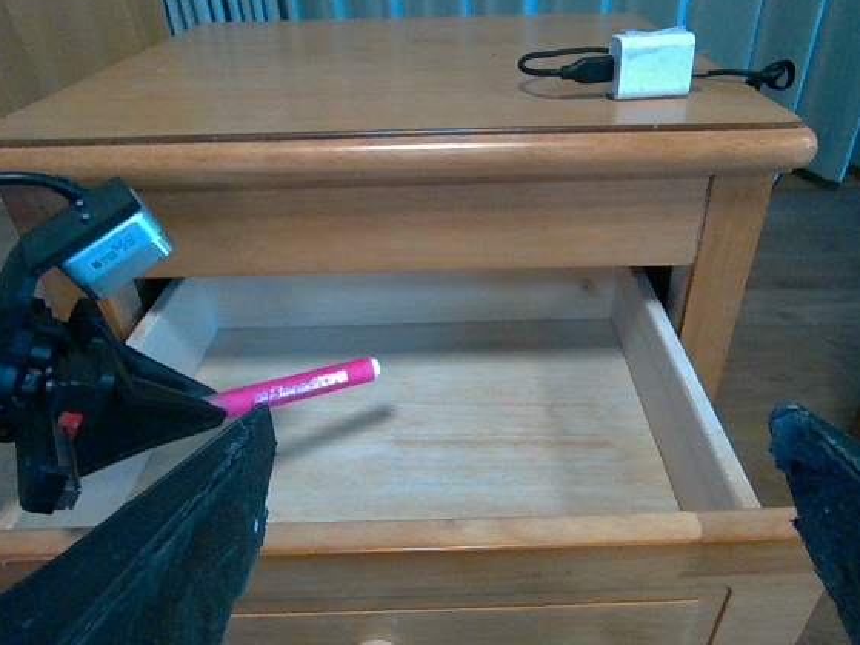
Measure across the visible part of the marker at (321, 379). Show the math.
True span ≈ 9.5 cm
Opposite edges: (219, 407), (378, 365)
Apparent span = √((378 − 219)² + (407 − 365)²) = 164 px
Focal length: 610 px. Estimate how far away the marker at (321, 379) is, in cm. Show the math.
Depth = focal length × true span ÷ apparent span = 610 × 9.5 ÷ 164 = 35.3 cm
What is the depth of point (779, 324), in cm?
113.0
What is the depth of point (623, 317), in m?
0.477
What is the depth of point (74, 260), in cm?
25.0
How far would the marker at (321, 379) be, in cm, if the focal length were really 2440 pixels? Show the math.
Depth = focal length × true span ÷ apparent span = 2440 × 9.5 ÷ 164 = 141.3 cm
